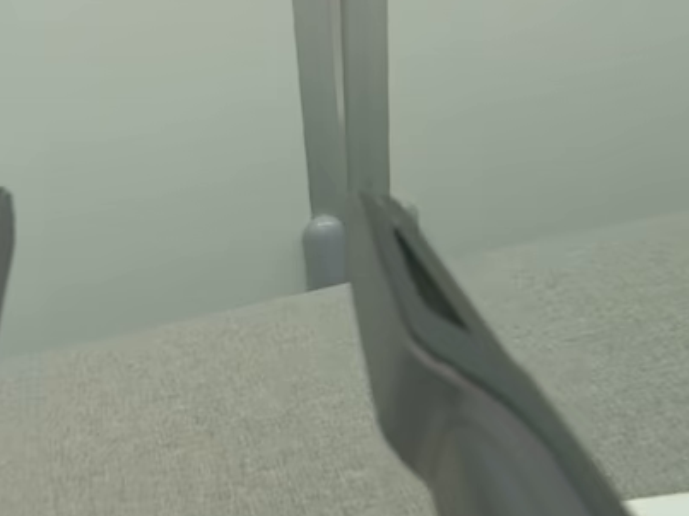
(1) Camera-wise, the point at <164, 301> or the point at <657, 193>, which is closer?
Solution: The point at <164, 301>.
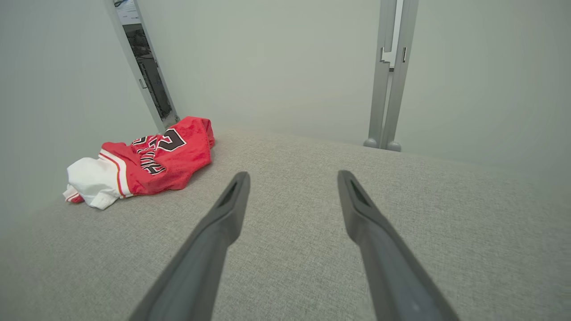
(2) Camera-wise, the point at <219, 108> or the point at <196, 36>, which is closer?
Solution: The point at <196, 36>.
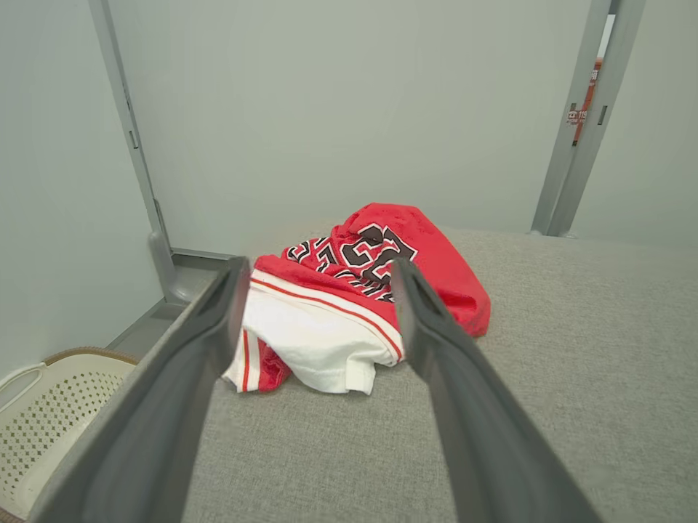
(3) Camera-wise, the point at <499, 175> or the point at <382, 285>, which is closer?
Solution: The point at <382, 285>.
